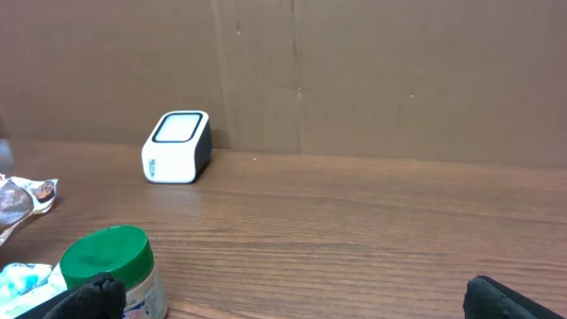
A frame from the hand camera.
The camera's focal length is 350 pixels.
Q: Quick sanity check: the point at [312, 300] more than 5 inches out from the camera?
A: Yes
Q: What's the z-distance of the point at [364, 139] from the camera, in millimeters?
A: Roughly 607 millimeters
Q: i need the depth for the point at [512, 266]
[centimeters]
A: Roughly 34.2 centimeters
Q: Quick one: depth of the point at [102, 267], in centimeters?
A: Roughly 26.7 centimeters
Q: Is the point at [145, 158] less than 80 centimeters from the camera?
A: Yes
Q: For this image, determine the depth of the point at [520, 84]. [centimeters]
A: Roughly 49.6 centimeters
